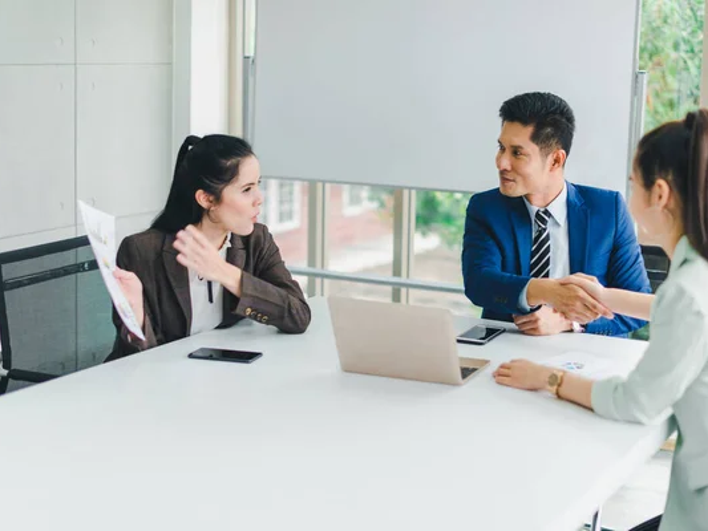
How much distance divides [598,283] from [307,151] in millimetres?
2149

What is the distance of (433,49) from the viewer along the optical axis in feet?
15.1

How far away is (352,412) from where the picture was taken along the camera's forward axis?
2.37 meters

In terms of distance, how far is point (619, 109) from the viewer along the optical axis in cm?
432

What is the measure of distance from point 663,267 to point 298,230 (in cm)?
263

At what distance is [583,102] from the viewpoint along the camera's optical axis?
4.39 meters

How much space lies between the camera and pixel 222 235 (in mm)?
3223

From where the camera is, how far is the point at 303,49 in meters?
4.87

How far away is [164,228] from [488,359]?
38.7 inches

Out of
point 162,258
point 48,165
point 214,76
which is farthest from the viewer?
point 214,76

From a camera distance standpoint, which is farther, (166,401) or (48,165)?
(48,165)

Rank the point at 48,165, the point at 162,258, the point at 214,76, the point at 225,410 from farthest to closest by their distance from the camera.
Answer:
1. the point at 214,76
2. the point at 48,165
3. the point at 162,258
4. the point at 225,410

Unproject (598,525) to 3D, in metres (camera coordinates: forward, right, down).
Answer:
(2.97, 0.64, 0.68)

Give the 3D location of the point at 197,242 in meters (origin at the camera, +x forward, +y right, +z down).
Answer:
(2.95, -0.41, -0.06)

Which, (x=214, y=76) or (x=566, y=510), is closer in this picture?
(x=566, y=510)

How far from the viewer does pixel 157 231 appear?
315 centimetres

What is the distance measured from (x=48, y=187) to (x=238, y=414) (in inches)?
93.6

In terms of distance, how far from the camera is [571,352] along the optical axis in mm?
2864

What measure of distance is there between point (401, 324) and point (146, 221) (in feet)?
8.83

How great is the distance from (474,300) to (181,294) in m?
0.85

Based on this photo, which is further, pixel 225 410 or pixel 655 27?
pixel 655 27

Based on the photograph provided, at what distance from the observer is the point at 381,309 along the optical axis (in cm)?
258

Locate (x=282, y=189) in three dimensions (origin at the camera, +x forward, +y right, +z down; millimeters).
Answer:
(5727, -362, -385)
